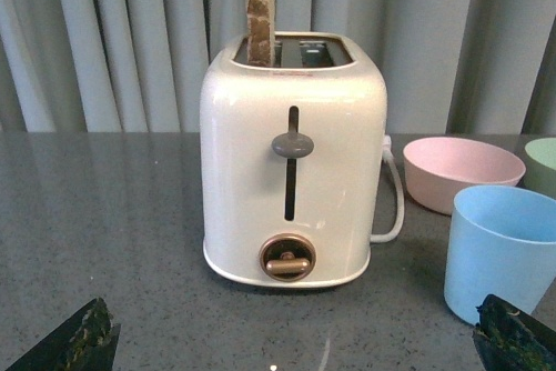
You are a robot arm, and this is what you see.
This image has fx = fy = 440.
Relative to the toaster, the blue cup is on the right in the image.
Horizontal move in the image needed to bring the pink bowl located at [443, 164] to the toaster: left.
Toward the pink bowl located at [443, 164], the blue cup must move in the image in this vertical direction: up.
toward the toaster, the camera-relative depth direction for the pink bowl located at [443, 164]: closer
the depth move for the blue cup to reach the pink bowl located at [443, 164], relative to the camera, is farther
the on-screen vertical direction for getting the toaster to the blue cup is down
